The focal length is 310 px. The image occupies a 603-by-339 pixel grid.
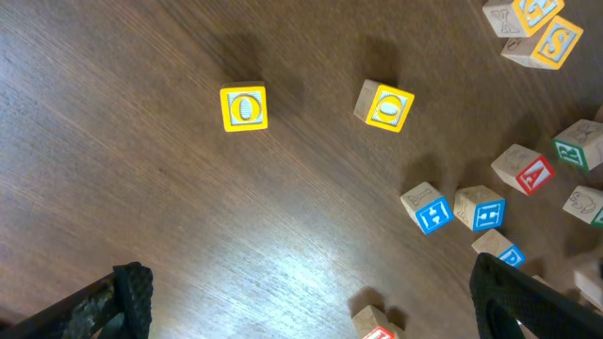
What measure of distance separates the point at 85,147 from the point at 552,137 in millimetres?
417

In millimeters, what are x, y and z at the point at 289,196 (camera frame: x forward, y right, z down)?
(278, -11, 24)

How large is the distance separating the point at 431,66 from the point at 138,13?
0.731 ft

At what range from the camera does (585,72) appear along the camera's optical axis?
0.895 feet

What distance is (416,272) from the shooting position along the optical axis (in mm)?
341

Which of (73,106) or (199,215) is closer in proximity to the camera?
(73,106)

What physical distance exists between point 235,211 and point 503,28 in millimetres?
265

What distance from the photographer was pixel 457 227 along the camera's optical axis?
323 millimetres

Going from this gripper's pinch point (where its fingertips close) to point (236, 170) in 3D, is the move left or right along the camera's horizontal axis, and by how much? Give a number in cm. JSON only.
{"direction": "left", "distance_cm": 5.5}

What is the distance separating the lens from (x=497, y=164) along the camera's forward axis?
292mm

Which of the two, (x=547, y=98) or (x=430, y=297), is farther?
(x=430, y=297)

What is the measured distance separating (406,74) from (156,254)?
0.27 meters

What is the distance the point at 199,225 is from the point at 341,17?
21.0 centimetres

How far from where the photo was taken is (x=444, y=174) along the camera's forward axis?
29.4cm

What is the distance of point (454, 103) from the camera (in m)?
0.27

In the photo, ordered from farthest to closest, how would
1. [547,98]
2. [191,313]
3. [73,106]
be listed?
[191,313] → [547,98] → [73,106]

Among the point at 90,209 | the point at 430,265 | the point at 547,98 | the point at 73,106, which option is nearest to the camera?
the point at 73,106

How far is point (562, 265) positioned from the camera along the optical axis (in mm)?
373

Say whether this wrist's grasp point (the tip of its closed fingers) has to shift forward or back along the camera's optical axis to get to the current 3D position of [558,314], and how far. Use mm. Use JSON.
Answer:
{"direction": "back", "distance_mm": 34}

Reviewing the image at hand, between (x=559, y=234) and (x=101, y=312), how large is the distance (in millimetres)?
448

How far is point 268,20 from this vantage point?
218 millimetres

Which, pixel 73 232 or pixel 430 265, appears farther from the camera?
pixel 430 265

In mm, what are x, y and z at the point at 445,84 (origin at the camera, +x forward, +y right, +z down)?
(257, 121, -73)

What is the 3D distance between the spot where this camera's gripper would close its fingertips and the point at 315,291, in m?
0.25

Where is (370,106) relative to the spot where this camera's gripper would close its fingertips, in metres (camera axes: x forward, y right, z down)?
(0.131, 0.052, -0.080)

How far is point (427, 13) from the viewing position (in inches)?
9.15

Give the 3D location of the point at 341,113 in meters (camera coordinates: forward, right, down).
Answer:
(0.254, 0.033, -0.047)
